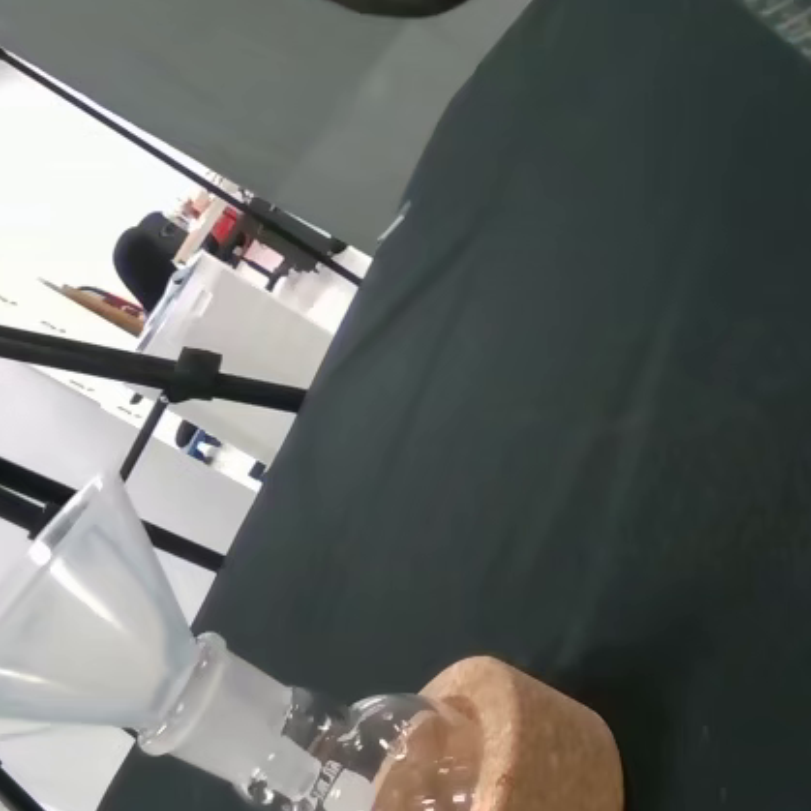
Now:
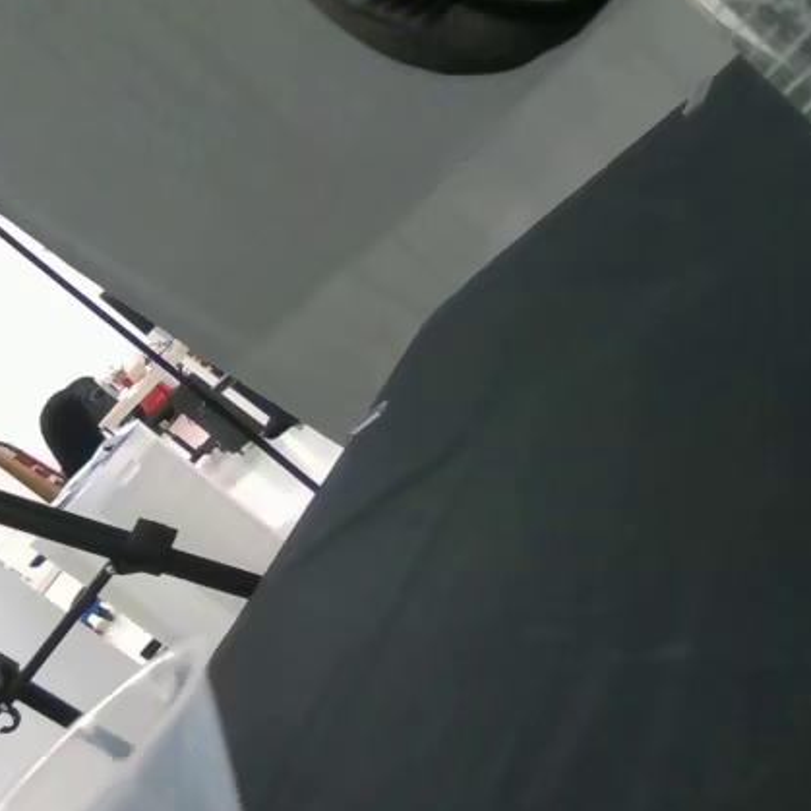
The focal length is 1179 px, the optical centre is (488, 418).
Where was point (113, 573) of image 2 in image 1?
[167, 402]
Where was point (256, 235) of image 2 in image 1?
[270, 44]
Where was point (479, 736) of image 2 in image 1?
[477, 516]
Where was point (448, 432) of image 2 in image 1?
[459, 226]
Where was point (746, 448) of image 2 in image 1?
[709, 205]
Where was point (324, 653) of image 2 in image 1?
[356, 455]
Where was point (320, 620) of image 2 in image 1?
[353, 425]
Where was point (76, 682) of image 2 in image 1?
[185, 506]
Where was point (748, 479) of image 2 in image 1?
[709, 237]
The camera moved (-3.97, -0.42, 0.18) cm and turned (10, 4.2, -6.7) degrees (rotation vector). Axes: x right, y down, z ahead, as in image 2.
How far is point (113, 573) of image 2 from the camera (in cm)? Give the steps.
In image 1: (167, 402)
Lens distortion: small
With the camera's turn undone = (167, 402) rotated by (-10, -4.2, 6.7) degrees = (60, 567)
Disparity in x = 60 - 113 = -53 px
Pixels from centre = 60 - 488 = -428 px
Depth = (focal length * move right - pixels from centre * move ahead) / disparity = (1179 * (-3.97) - (-428) * 0.18) / (-53) = (-4680.63 - (-77.04)) / (-53) = -4603.59 / (-53) = 86.9 cm
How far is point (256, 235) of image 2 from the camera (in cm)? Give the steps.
In image 1: (270, 44)
Lens distortion: small
With the camera's turn undone = (270, 44) rotated by (-10, -4.2, 6.7) degrees = (222, 230)
Disparity in x = 222 - 256 = -34 px
Pixels from centre = 222 - 488 = -266 px
Depth = (focal length * move right - pixels from centre * move ahead) / disparity = (1179 * (-3.97) - (-266) * 0.18) / (-34) = (-4680.63 - (-47.88)) / (-34) = -4632.75 / (-34) = 136.3 cm
